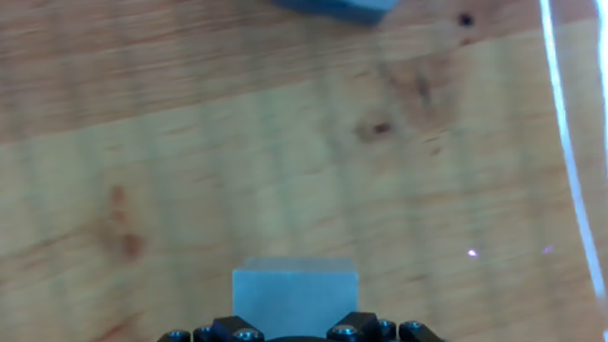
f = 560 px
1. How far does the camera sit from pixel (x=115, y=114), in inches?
Around 14.6 in.
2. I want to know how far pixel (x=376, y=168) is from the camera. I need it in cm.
37.5 cm or so.
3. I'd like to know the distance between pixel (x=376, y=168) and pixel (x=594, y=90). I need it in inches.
About 6.0 in, straight-line.
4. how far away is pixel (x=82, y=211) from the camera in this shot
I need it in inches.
14.6 in.
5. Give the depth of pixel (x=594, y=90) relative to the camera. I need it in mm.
375 mm, roughly.
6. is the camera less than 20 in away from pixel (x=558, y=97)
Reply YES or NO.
YES.
